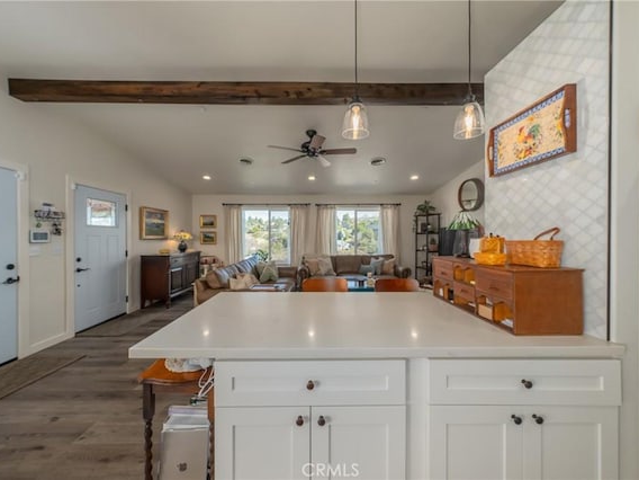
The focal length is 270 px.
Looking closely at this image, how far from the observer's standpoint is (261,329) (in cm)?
114

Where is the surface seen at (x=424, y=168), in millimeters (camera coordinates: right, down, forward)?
(2112, -1443, 5380)

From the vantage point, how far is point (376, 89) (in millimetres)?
2914

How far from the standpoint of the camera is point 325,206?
6998 millimetres

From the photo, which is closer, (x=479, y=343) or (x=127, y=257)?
(x=479, y=343)

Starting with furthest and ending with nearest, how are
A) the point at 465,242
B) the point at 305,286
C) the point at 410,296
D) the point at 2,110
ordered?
the point at 465,242, the point at 2,110, the point at 305,286, the point at 410,296

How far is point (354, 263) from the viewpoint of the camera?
6697 mm

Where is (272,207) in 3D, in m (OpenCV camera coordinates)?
(-1.27, -0.86, 7.12)

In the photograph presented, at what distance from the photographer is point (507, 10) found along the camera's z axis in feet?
6.13

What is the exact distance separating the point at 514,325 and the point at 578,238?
18.3 inches

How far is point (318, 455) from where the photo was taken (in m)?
0.97

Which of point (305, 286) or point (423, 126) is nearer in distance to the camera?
point (305, 286)

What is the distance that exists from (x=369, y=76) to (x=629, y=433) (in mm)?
3084

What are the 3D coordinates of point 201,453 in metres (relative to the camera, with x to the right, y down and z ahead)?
(-0.52, 0.95, 1.17)

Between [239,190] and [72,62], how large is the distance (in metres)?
4.26

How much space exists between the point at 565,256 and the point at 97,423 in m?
3.01

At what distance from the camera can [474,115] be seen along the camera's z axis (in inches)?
58.7

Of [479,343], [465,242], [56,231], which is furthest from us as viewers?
[465,242]

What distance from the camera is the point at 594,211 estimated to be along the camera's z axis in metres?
1.05

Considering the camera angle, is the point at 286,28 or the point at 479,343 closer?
the point at 479,343

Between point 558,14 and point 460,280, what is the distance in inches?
50.8

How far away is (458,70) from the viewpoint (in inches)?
106

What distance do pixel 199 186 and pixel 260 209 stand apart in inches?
62.1
